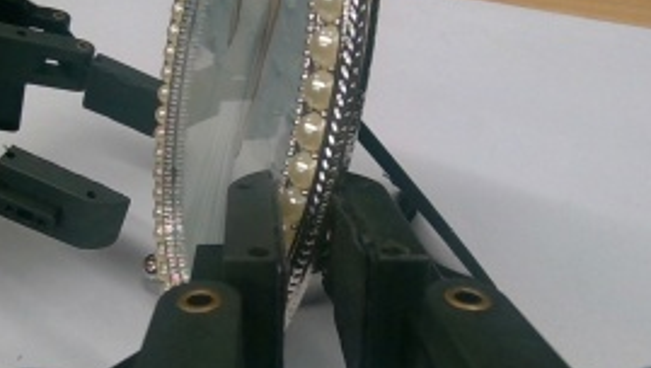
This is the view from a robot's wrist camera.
The z-distance from the camera to pixel (591, 337) is 20 centimetres.
Looking at pixel (523, 299) and pixel (504, 127), what sits nearer the lens is pixel (523, 299).
Of pixel (628, 10) and pixel (245, 73), nearest the camera position is pixel (245, 73).
From where the picture was taken, pixel (73, 204) is about 16 centimetres away.
Pixel (233, 274) appears at a camera distance of 7 centimetres.
